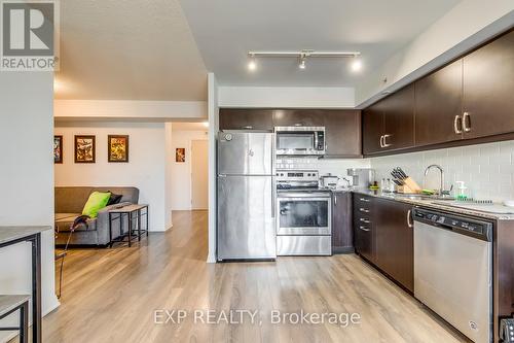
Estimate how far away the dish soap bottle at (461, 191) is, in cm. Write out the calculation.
Endpoints: (460, 180), (461, 200)
True size ≈ 19.0 cm
Size in pixels = √((461 − 460)² + (200 − 180)²) = 20 px
Focal length ≈ 270 px
Distance from the camera = focal length × true size / size in pixels = 270 × 19.0 / 20 = 256.5 cm
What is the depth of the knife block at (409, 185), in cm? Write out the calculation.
Endpoints: (400, 188), (421, 188)
True size ≈ 24.8 cm
Size in pixels = 421 − 400 = 21 px
Distance from the camera = focal length × true size / size in pixels = 270 × 24.8 / 21 = 318.9 cm
